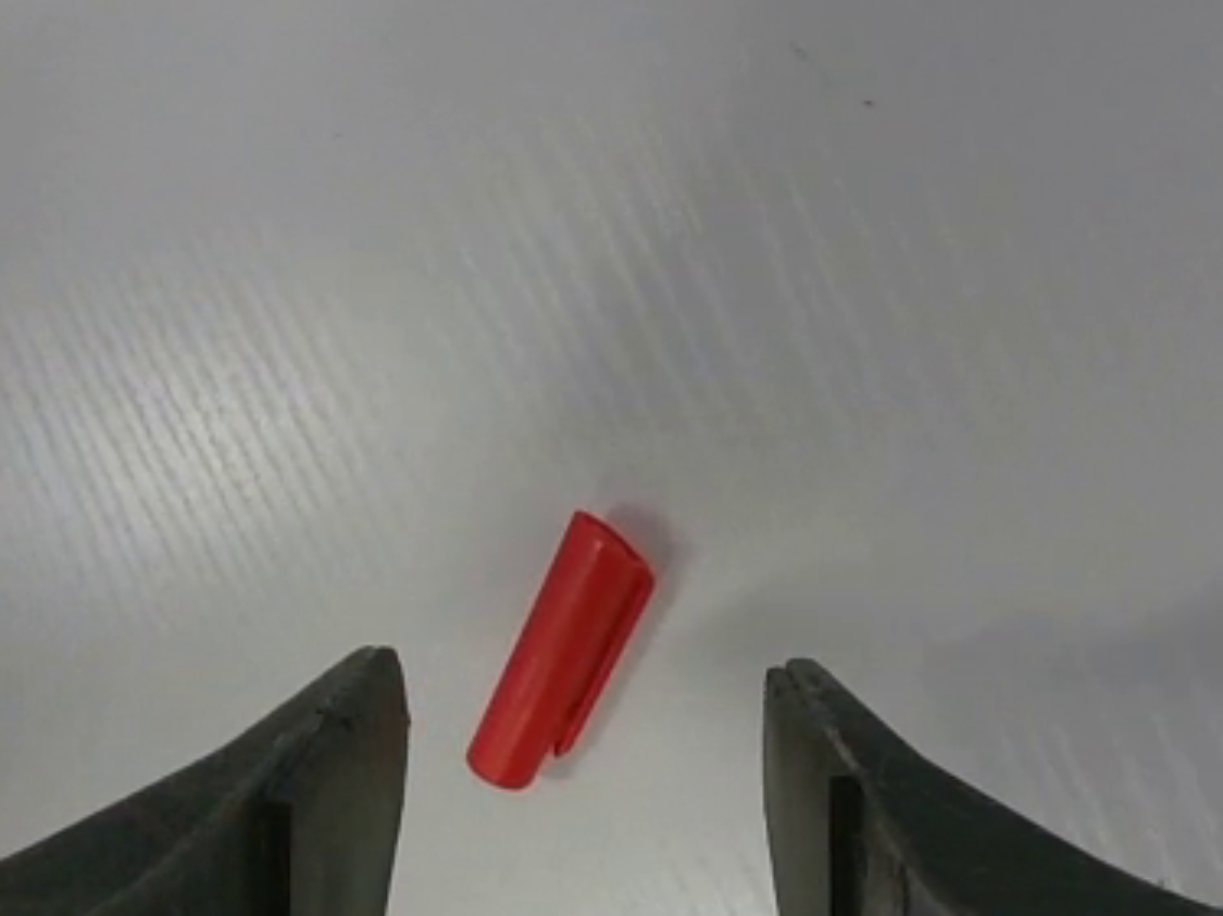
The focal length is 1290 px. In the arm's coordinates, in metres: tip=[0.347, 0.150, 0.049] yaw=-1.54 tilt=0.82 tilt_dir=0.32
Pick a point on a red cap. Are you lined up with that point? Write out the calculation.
Red cap: at (598, 585)
Spot straight below the gripper: (693, 618)
Offset right in the image: about -0.012 m
Offset up in the image: about 0.005 m
Image right, in the arm's axes = (cos(yaw), sin(yaw)) = (cos(-1.54), sin(-1.54)) = (0.031, -1.000)
Image up, in the arm's axes = (-sin(yaw), cos(yaw)) = (1.000, 0.031)
Move = offset right * image right + offset up * image up = -0.012 * (0.031, -1.000) + 0.005 * (1.000, 0.031) = (0.005, 0.012) m
Goal = tip + move = (0.347, 0.150) + (0.005, 0.012) = (0.352, 0.162) m
Distance to move = sqrt(0.005^2 + 0.012^2) = 0.013 m
Lined up (within 0.02 m)? 0.013 < 0.02, so yes
